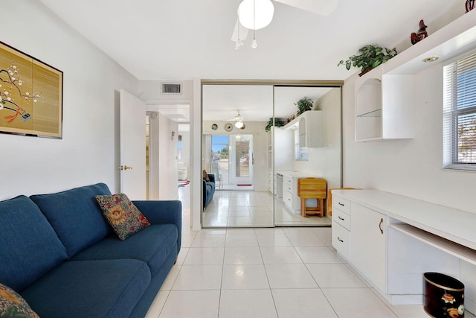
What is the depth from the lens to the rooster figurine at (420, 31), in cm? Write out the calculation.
Opposite edges: (425, 24), (411, 44)
Real size across the view ≈ 21.3 cm
Size in pixels = sqrt((425 - 411)^2 + (44 - 24)^2) = 24 px
Focal length ≈ 210 px
Depth = focal length * real size / size in pixels = 210 * 21.3 / 24 = 186.4 cm
